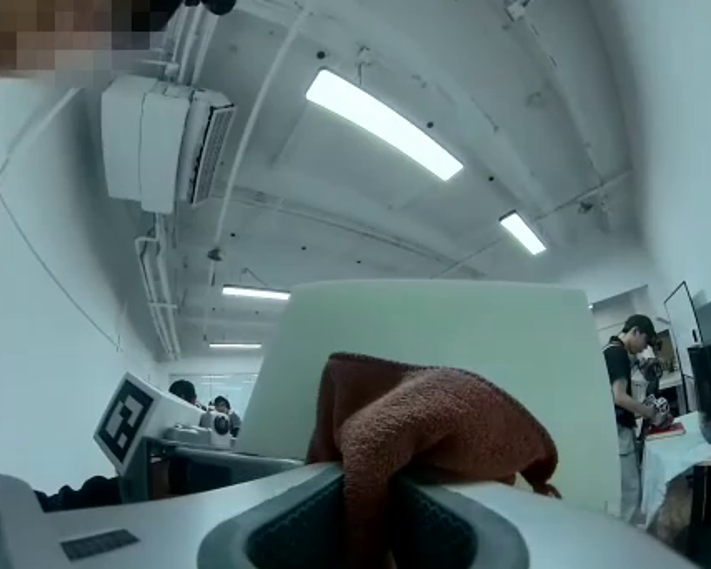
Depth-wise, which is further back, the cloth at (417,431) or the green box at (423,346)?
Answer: The green box is the more distant one.
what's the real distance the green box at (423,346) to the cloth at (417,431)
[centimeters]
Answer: Close to 7.9 cm.
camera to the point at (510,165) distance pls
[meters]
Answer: Looks like 2.411 m.
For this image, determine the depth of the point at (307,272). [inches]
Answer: The depth is 179.5 in.
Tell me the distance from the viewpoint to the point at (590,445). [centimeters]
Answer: The camera is 8.8 cm from the point at (590,445).
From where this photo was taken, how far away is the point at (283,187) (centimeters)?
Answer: Its depth is about 269.9 cm.
